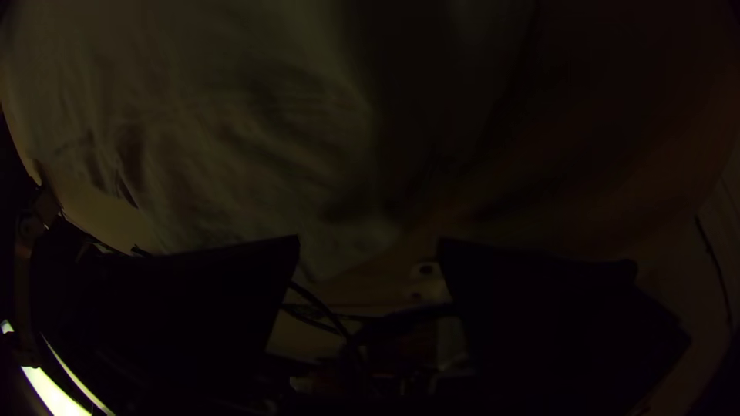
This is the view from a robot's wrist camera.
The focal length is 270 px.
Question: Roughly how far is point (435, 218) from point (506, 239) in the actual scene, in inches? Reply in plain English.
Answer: Point (435, 218) and point (506, 239) sit about 1.9 in from each other.

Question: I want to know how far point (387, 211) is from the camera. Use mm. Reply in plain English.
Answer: Relative to the camera, point (387, 211) sits at a depth of 114 mm.

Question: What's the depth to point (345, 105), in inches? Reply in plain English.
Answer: The camera is separated from point (345, 105) by 3.3 in.

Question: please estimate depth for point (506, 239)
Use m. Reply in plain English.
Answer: Point (506, 239) is at a depth of 0.126 m.

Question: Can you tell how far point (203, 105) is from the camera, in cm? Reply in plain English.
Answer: The depth of point (203, 105) is 8.6 cm.

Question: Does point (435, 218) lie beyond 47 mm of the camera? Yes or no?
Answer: Yes.

